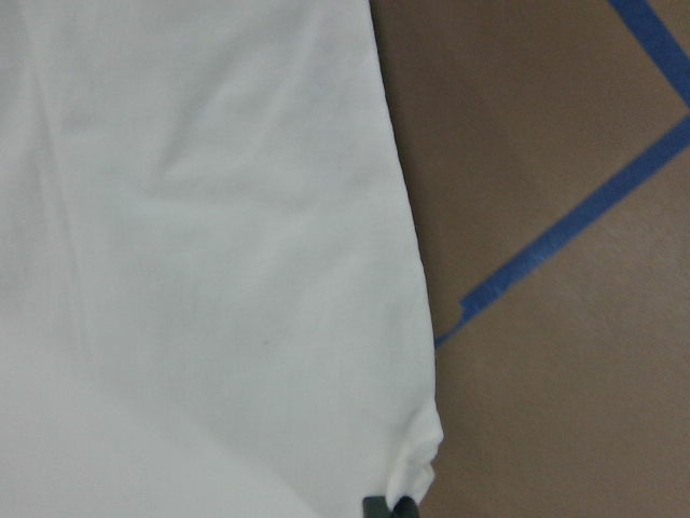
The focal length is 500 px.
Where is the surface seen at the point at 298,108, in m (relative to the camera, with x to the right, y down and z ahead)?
(-0.019, -0.058, 0.193)

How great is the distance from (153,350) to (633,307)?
21.1 cm

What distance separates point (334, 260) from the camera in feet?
0.67

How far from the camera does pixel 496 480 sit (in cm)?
23.9

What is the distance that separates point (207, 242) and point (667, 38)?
0.635 ft

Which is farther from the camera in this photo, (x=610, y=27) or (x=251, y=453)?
(x=251, y=453)

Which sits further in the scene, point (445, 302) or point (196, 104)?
point (445, 302)

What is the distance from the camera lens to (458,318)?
217 mm

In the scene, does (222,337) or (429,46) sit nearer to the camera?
(429,46)

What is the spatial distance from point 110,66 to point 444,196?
0.454 feet

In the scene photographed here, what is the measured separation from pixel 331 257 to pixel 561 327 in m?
0.10

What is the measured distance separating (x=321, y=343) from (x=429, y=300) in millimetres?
50

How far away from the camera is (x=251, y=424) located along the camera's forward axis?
219 mm

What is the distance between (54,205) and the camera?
205mm

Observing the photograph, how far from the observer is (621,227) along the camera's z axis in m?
0.20

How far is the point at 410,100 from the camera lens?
19.1 centimetres

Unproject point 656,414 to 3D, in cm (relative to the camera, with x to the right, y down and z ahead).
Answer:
(14.1, 7.2, 22.7)

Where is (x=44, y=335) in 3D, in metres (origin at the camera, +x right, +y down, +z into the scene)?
(-0.134, 0.035, 0.221)

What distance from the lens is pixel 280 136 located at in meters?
0.20

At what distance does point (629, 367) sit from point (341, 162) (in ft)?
0.51

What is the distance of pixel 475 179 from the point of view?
0.653ft
